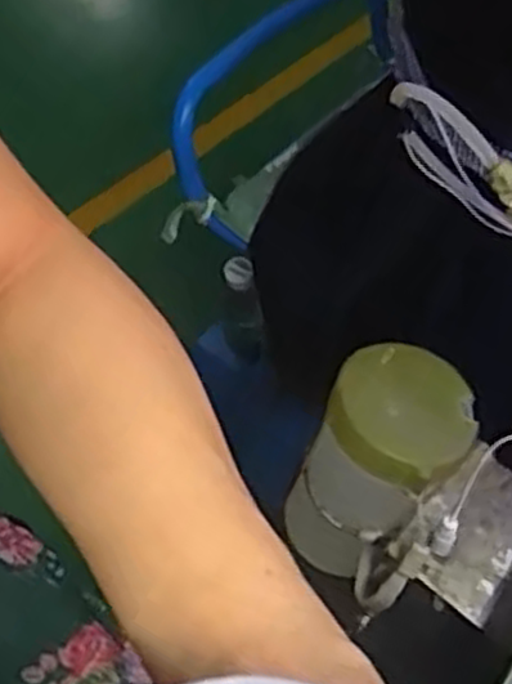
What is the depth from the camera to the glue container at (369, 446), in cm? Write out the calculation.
Edges: (451, 366), (287, 539)
Real size parallel to the image plane ~ 12.7 cm
Size in pixels = sqrt((451 - 287)**2 + (539 - 366)**2) = 238 px
Focal length ~ 880 px
Distance = focal length * real size / size in pixels = 880 * 12.7 / 238 = 47.0 cm
